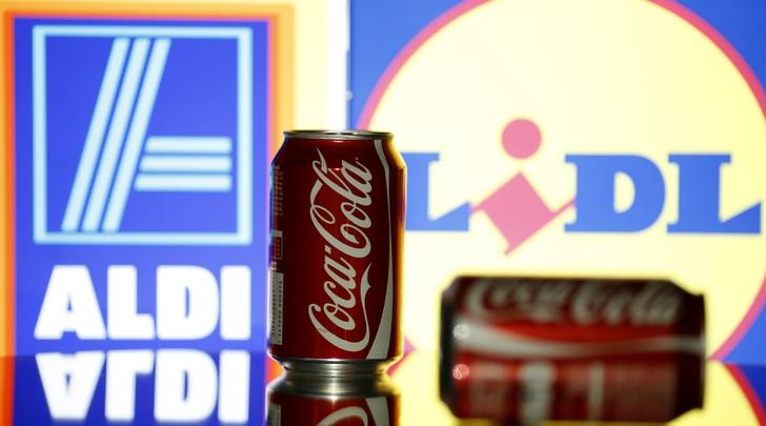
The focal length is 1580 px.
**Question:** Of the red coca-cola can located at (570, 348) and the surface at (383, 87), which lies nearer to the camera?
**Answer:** Closer: the red coca-cola can located at (570, 348)

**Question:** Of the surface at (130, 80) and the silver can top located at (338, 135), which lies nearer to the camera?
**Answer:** Closer: the silver can top located at (338, 135)

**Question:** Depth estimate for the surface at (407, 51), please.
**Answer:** About 102 centimeters from the camera.

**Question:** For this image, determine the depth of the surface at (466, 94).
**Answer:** I'd say 103 centimeters.

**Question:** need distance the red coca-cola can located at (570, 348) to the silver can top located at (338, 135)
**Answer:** Straight line: 16 centimeters.

